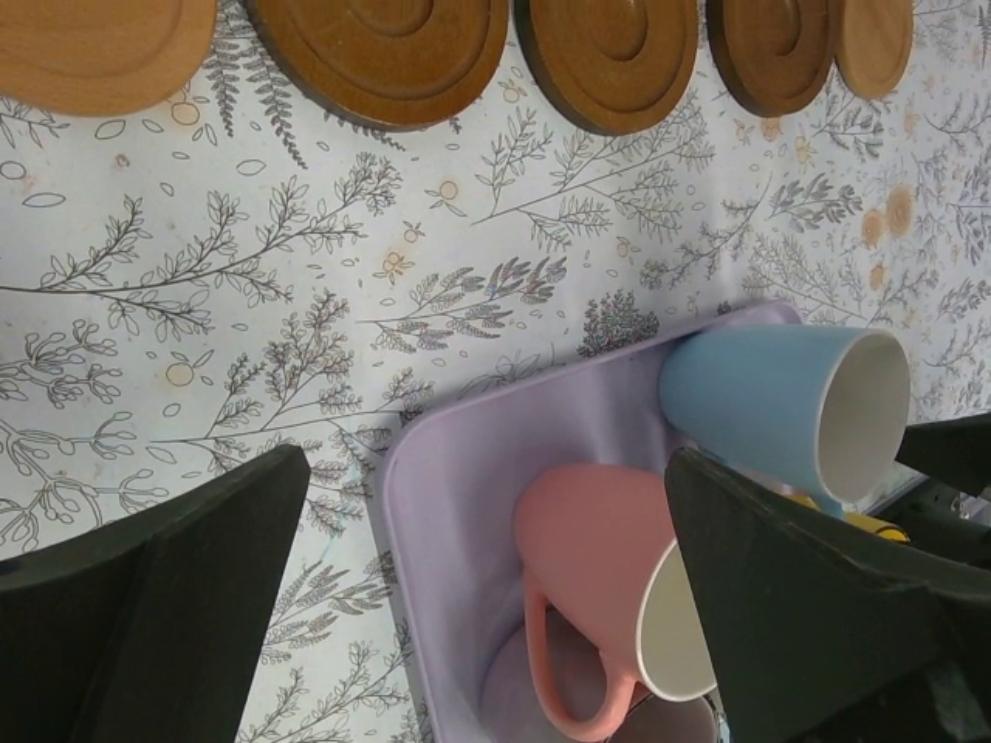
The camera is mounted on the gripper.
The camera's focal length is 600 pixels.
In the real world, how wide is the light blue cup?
7.5 cm.
